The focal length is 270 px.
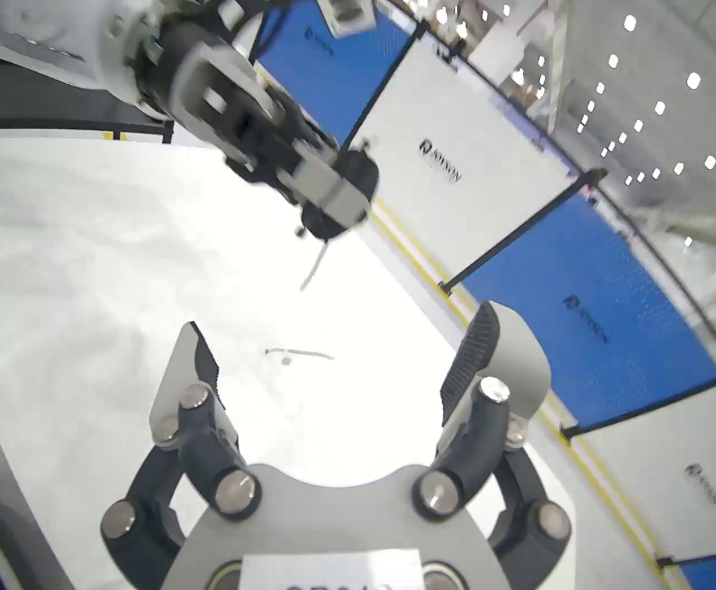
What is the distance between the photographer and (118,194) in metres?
0.320

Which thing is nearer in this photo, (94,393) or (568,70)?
(94,393)

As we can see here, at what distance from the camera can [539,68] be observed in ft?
17.227

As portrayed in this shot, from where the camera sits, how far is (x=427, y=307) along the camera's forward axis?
175.7 centimetres

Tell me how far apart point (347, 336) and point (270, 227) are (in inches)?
8.62

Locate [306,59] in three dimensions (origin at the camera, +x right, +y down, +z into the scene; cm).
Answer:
(-38.1, -171.9, 192.6)

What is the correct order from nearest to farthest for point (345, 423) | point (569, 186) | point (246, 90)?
point (246, 90), point (345, 423), point (569, 186)

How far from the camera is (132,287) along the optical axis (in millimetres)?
274

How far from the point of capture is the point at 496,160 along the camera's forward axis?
1542mm

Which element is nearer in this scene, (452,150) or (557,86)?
(452,150)

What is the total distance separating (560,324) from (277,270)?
186.2 cm

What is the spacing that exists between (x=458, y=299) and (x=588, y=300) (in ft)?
2.375

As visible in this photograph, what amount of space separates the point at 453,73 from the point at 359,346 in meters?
1.821

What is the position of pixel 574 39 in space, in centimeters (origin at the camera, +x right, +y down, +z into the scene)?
(396.0, -465.5, 453.2)

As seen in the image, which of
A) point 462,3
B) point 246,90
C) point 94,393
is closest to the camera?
point 246,90

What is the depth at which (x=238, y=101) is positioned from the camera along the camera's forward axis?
0.467ft

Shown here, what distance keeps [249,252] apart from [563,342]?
6.471ft

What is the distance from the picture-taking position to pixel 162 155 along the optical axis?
39.8cm

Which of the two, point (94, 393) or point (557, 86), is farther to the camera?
point (557, 86)

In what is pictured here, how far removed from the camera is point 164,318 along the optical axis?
277 mm

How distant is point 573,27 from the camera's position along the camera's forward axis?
171.21 inches

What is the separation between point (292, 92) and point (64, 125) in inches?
74.79

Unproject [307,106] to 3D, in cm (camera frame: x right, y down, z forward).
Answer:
(-38.8, -142.3, 203.8)
